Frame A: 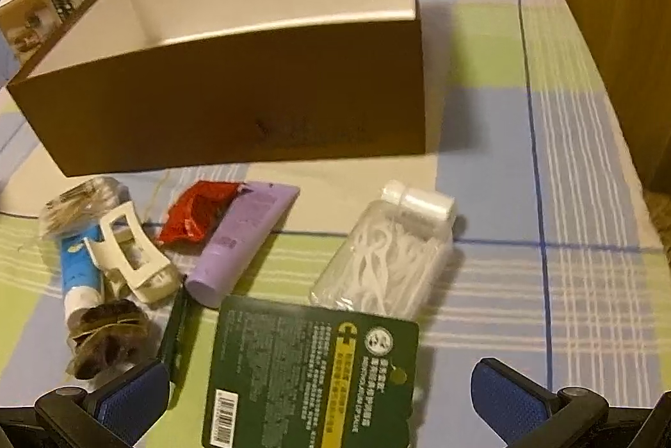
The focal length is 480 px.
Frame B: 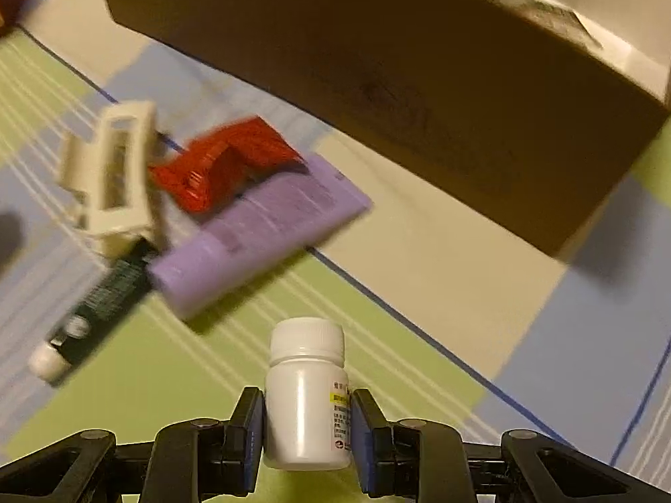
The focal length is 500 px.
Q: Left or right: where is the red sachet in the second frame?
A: left
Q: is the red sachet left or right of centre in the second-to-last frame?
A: left
